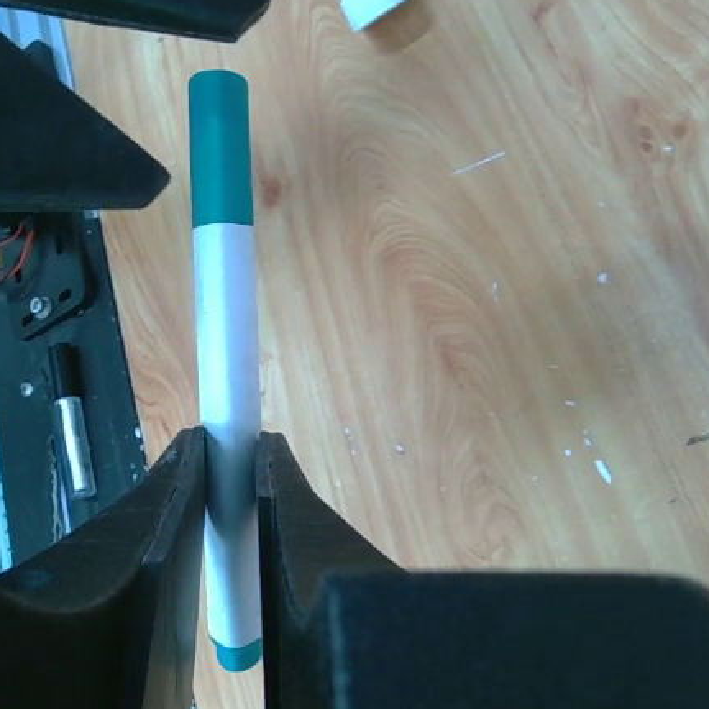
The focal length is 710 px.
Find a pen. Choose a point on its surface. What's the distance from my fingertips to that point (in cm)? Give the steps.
Where the fingertips would meet: at (234, 446), depth ≈ 14.9 cm
Pen: at (228, 342), depth ≈ 14.0 cm
Forward = object depth - fingertip depth = 14.0 - 14.9 = -0.9 cm
Right of the fingertips ≈ -0.1 cm
Down from the fingertips ≈ -2.2 cm
Distance = √(forward² + right² + down²) = √((-0.9)² + (-0.1)² + (-2.2)²) = 2.4 cm
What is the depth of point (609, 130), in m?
0.265
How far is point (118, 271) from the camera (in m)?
0.408
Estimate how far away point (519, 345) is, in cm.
27.4
